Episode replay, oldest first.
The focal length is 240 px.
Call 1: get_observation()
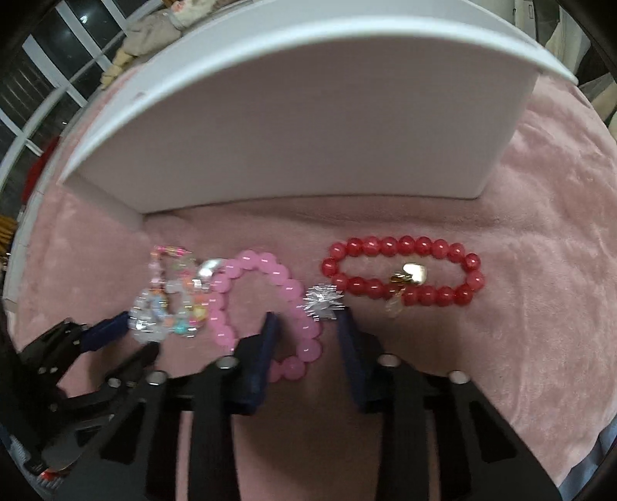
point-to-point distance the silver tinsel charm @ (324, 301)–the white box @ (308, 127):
3.1 inches.
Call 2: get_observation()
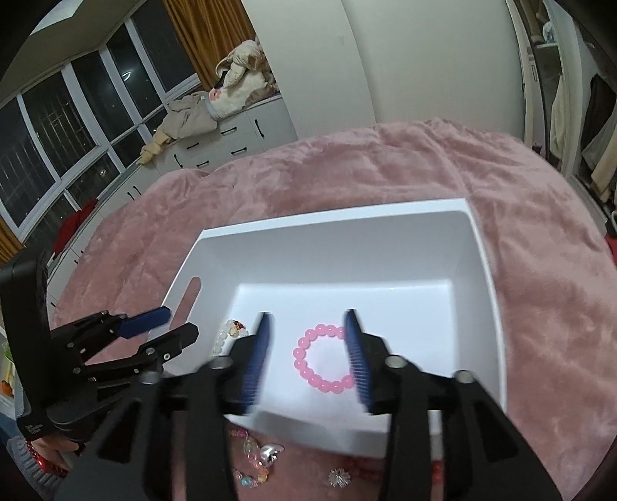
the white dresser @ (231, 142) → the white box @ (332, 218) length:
61.2 inches.
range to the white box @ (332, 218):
8.0 inches.
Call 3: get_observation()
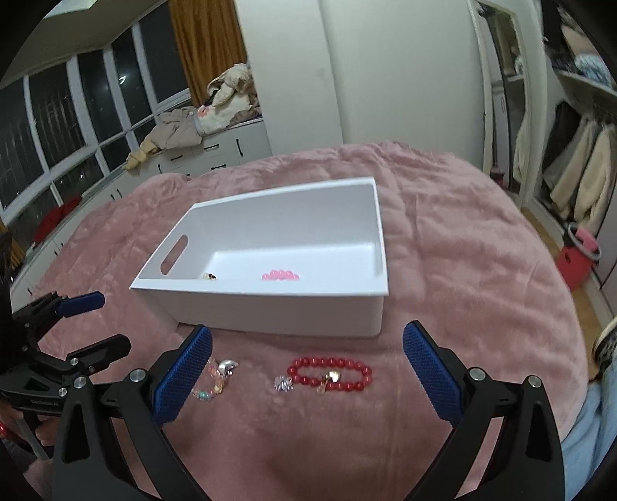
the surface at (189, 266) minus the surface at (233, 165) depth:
-48.5 inches.
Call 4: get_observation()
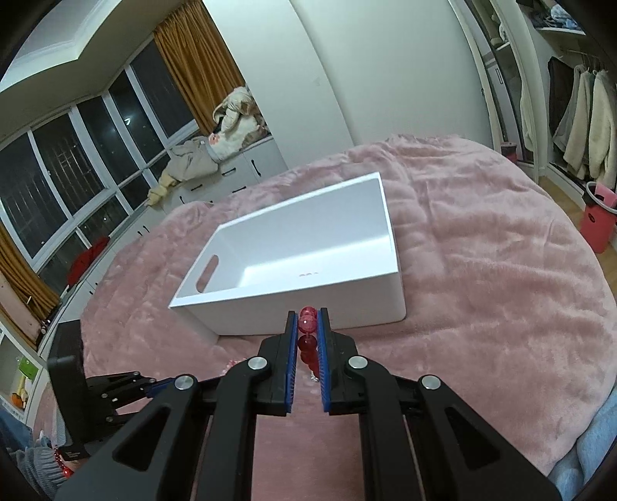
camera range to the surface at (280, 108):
40.0 inches.
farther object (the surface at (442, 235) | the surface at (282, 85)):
The surface at (282, 85).
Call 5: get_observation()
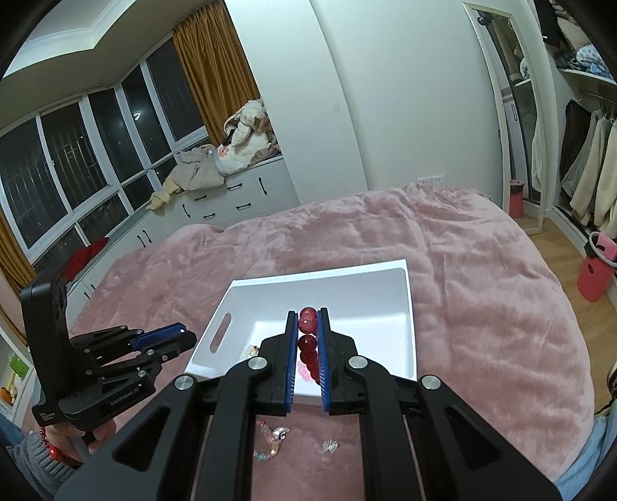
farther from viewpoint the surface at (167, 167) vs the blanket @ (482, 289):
The surface at (167, 167).
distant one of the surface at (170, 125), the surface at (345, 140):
The surface at (170, 125).
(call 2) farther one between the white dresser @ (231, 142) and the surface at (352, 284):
The white dresser @ (231, 142).
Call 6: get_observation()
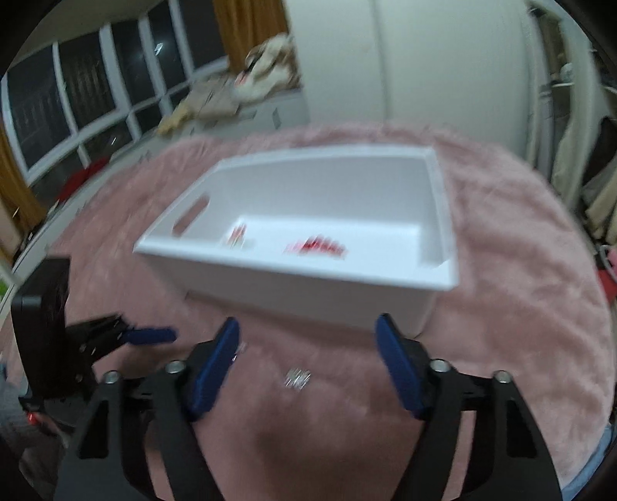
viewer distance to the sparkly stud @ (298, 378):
7.1 inches.
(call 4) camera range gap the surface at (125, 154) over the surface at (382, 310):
73.5 inches.
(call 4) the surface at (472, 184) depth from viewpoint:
12.2 inches.
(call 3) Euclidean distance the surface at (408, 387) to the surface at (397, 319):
3.1 inches.
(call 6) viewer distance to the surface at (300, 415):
6.0 inches.
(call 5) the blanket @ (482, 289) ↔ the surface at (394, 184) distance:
39.4 inches.
